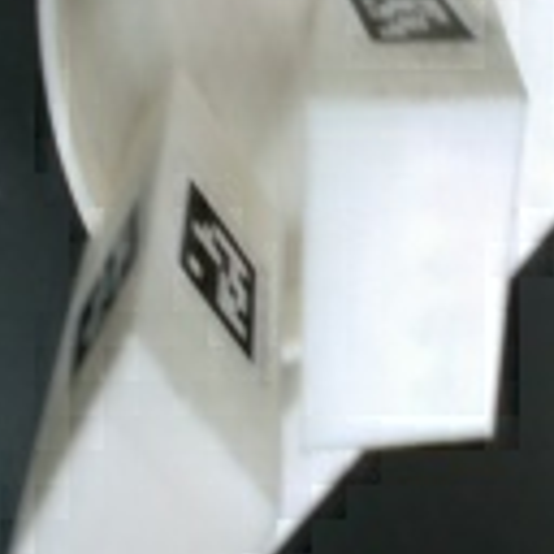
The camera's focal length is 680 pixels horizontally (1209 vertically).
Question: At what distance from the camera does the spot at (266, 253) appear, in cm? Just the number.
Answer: 16.7

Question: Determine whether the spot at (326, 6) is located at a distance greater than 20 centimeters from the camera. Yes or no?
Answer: No

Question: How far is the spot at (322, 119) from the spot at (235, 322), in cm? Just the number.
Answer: 4.8

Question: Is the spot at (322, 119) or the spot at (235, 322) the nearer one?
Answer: spot at (322, 119)

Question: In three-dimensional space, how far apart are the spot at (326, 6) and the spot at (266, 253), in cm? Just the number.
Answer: 4.5

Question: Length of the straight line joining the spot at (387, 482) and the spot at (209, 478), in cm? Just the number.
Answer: 12.8

